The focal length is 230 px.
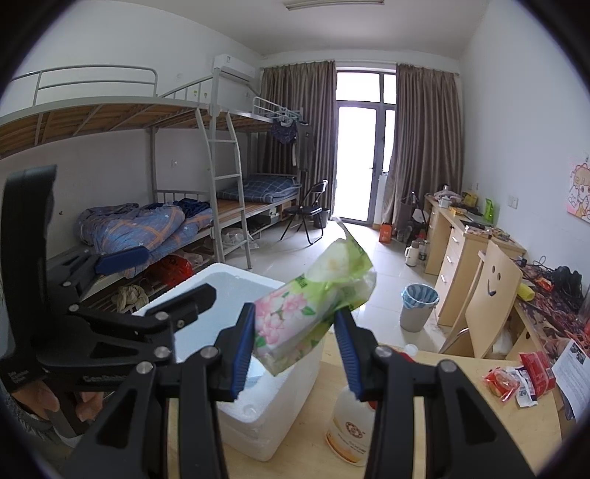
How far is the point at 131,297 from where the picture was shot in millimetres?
1295

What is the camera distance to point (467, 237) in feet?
3.721

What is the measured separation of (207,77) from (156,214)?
1242mm

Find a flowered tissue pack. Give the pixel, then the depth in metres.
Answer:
[310, 313], 0.103 metres

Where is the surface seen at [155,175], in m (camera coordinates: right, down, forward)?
(-1.556, -0.839, 2.071)

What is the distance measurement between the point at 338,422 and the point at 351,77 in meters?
4.062

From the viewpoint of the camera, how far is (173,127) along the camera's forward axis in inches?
81.86

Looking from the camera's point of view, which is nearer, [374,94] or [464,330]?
[464,330]

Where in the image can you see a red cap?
(409, 357)

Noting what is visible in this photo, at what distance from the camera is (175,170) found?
7.666 feet

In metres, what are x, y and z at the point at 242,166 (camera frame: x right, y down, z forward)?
(-0.890, -1.415, 3.516)

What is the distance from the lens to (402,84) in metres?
2.391

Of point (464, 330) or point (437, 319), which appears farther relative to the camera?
point (437, 319)

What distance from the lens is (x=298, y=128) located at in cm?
276.8

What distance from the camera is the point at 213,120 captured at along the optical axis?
152.1 cm

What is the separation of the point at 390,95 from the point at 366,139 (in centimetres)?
88.0

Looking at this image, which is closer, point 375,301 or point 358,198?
point 375,301

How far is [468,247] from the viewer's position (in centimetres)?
114.7

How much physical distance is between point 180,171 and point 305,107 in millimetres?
2152
